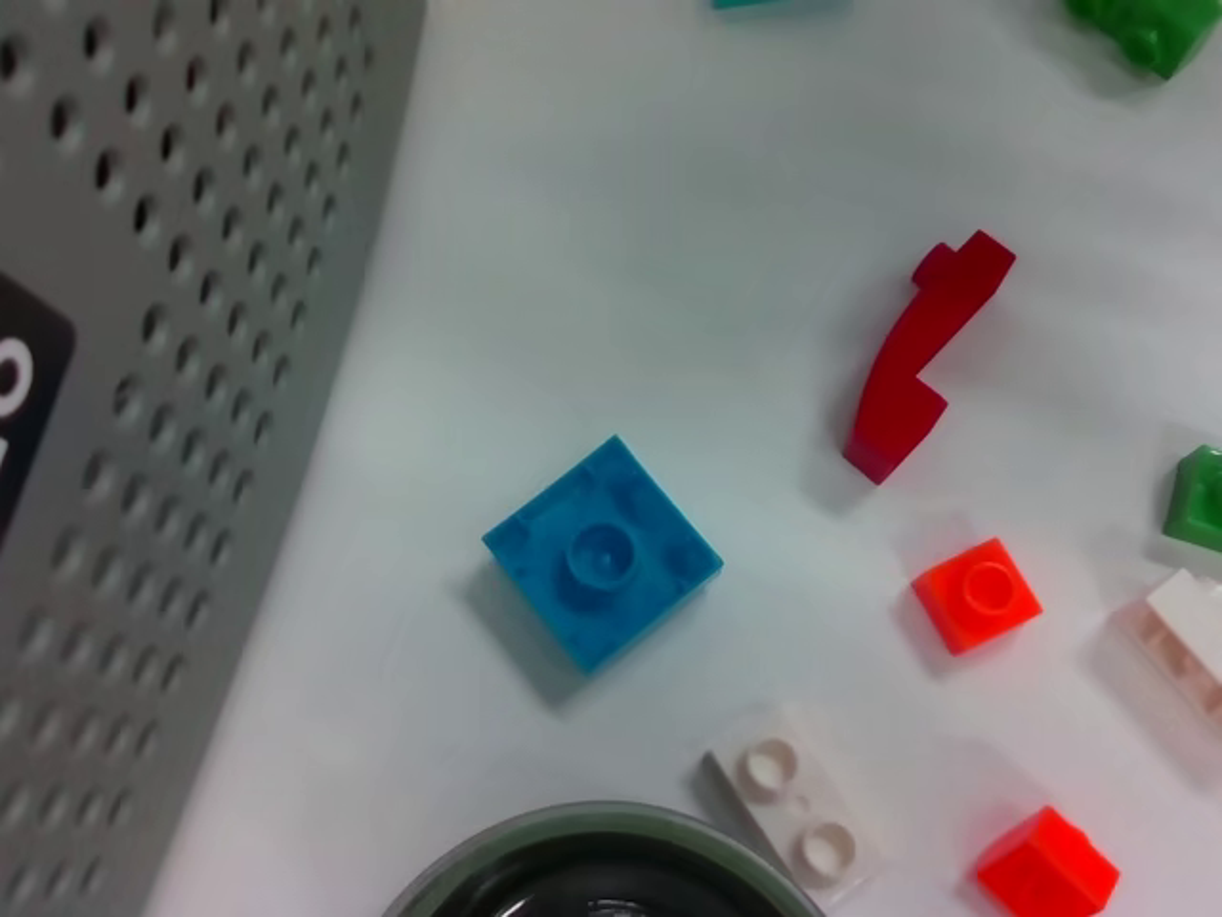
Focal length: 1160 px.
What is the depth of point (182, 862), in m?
0.21
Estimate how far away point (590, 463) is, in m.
0.21
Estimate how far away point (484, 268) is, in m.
0.24
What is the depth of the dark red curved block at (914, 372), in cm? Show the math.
Real span: about 5.1 cm
Opposite edges: (867, 474), (980, 231)
Span in pixels = sqrt((980 - 867)^2 + (474 - 231)^2) = 268 px
Depth = focal length * real span / span in pixels = 1160 * 5.1 / 268 = 22.1 cm
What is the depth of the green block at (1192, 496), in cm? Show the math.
Real span: about 1.6 cm
Opposite edges: (1192, 453), (1192, 543)
Span in pixels = 543 - 453 = 90 px
Depth = focal length * real span / span in pixels = 1160 * 1.6 / 90 = 20.6 cm
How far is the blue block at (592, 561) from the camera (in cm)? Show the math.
Real span: about 3.1 cm
Opposite edges: (534, 607), (670, 502)
Span in pixels = sqrt((670 - 534)^2 + (607 - 502)^2) = 172 px
Depth = focal length * real span / span in pixels = 1160 * 3.1 / 172 = 20.9 cm
